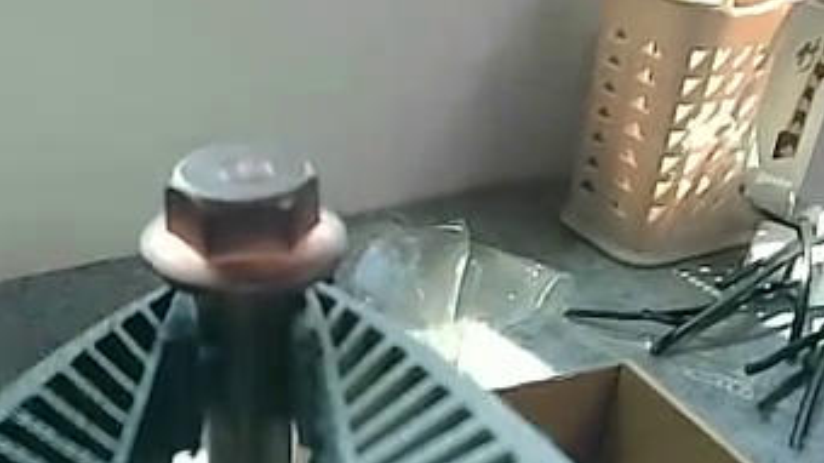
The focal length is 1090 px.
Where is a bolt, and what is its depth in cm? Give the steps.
Location: (243, 243)
Endpoints: (166, 204), (318, 204)
Apparent size = 318 − 166 = 152 px
Physical size ≈ 1.5 cm
Depth = focal length × physical size ÷ apparent size = 1090 × 1.5 ÷ 152 = 10.8 cm
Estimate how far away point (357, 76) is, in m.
0.62
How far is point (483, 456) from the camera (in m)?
0.09
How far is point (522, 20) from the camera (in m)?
0.67
